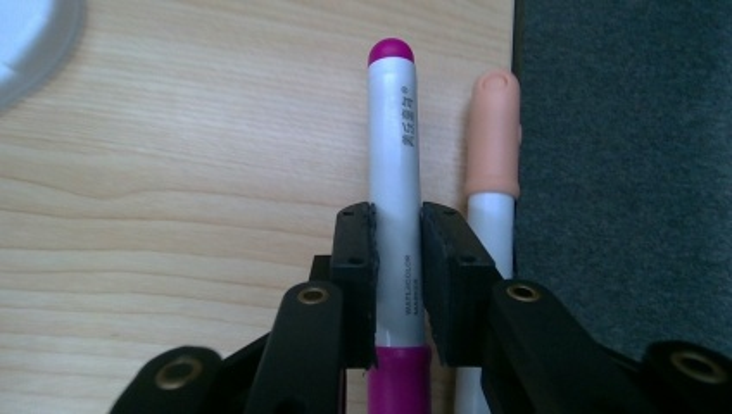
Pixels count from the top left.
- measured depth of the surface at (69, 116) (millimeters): 147
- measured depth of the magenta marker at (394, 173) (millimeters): 100
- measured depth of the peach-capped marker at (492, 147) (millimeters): 126
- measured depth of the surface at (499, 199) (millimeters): 120
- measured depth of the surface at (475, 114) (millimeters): 133
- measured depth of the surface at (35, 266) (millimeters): 131
